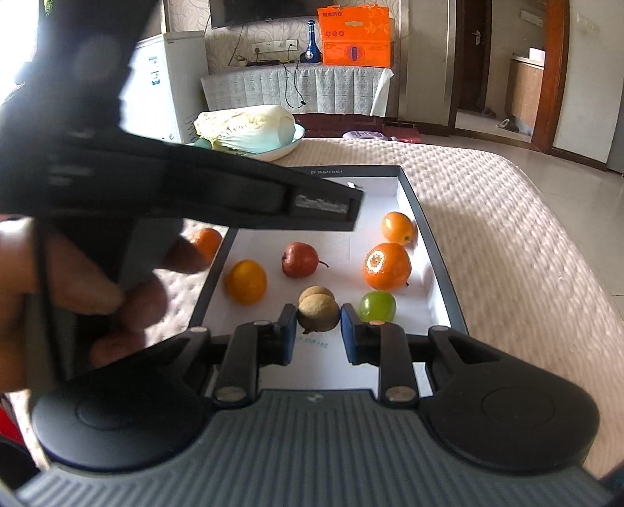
**Question:** For this image, determine the depth of the surface at (277, 220).
**Answer:** Around 9.3 centimetres.

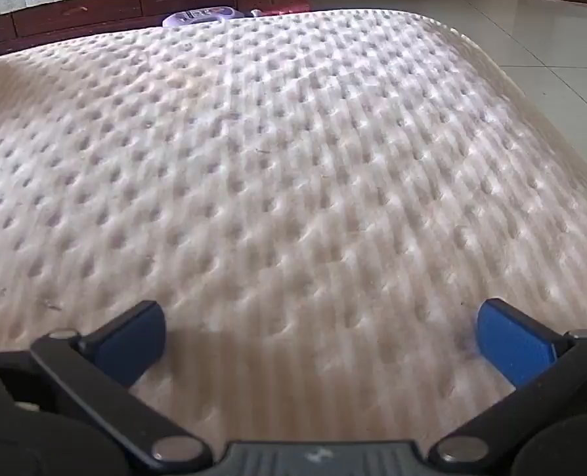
**Question:** For this image, determine the depth of the surface at (194, 343).
**Answer:** Around 15.8 centimetres.

